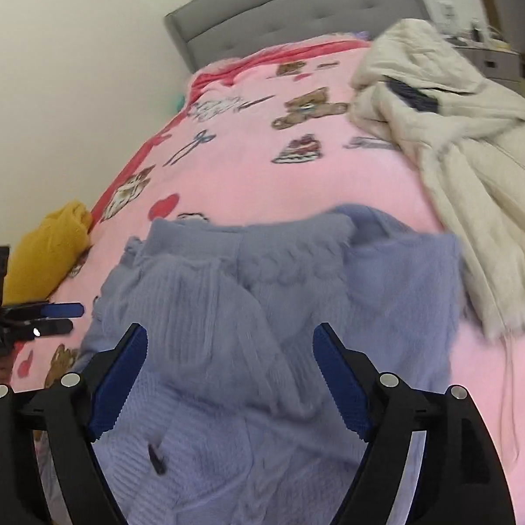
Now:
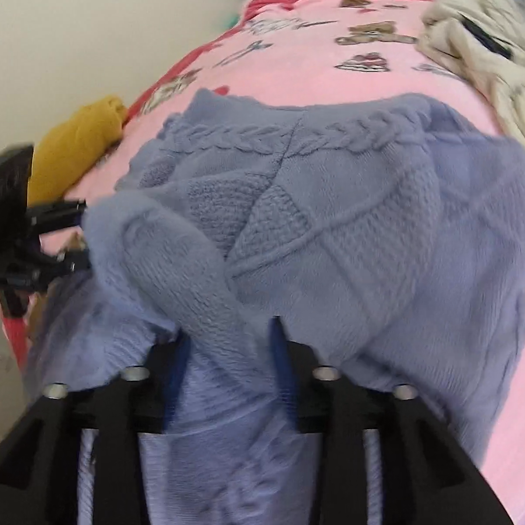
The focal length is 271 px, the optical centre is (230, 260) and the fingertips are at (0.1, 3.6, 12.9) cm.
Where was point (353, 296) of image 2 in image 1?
[287, 408]
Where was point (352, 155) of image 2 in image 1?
[282, 287]
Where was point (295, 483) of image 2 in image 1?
out of view
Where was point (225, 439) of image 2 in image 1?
[215, 509]
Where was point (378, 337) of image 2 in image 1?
[309, 434]
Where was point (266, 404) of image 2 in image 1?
[237, 483]
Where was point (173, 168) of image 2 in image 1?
[141, 297]
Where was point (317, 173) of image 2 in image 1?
[254, 305]
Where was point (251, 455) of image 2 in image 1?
[234, 518]
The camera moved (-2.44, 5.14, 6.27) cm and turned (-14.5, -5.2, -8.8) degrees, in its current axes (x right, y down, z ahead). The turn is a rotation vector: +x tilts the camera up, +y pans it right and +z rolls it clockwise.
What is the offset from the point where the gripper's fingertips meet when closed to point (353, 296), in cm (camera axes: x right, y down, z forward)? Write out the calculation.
Same point in image 1: (287, 408)
Lens distortion: too large to triangulate
Estimated depth ≈ 15.3 cm
Right of the camera ≈ 7.5 cm
Down from the camera ≈ 2.3 cm
Offset = (right, down, depth) − fingertips = (7.5, 2.3, 15.3) − (0.1, 3.6, 12.9) = (7.4, -1.3, 2.4) cm
Would closing now pinch that exact spot? no
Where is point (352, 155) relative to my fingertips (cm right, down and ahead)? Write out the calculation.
Same point in image 1: (282, 287)
Lens distortion: too large to triangulate
Estimated depth ≈ 17.8 cm
Right of the camera ≈ 9.2 cm
Down from the camera ≈ -7.9 cm
Offset = (right, down, depth) − fingertips = (9.2, -7.9, 17.8) − (0.1, 3.6, 12.9) = (9.1, -11.5, 4.9) cm
Would closing now pinch that exact spot? no
